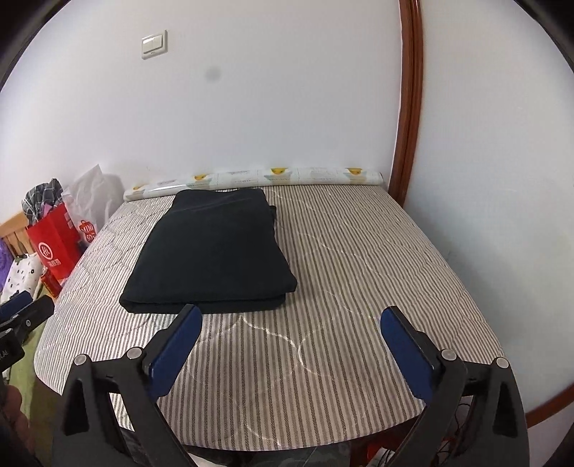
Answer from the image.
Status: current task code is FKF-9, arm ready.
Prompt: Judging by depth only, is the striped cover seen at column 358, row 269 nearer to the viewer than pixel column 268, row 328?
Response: no

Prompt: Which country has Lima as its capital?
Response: Lima is the capital of Peru.

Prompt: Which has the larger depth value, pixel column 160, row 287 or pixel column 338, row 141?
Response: pixel column 338, row 141

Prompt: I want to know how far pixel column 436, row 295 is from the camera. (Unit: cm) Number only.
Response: 34.3

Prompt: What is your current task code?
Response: FKF-9

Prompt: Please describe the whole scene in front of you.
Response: You are facing a bed with a striped cover, and a dark folded cloth lies on it near the far edge. Plain pale walls surround the bed, with some bags to the left. Your black gripper fingers show along the bottom of the view.

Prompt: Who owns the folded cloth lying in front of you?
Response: Can't tell from the photo.

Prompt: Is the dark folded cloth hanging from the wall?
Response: No, the dark folded cloth isn't hanging; it is lying on the bed.

